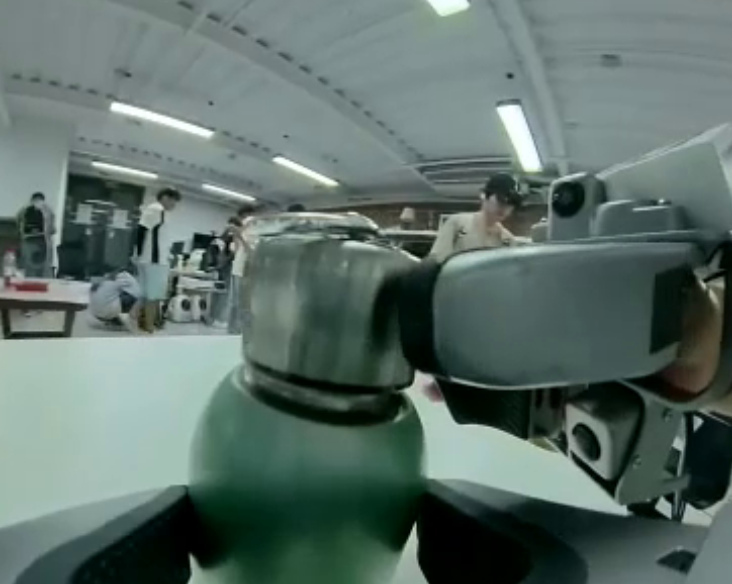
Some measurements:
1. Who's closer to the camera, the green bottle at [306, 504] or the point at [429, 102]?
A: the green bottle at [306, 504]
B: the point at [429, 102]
A
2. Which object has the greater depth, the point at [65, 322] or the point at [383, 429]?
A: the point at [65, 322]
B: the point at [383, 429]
A
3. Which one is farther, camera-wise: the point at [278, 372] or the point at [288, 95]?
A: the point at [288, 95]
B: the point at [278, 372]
A
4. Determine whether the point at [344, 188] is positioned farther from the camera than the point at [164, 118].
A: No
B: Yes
B
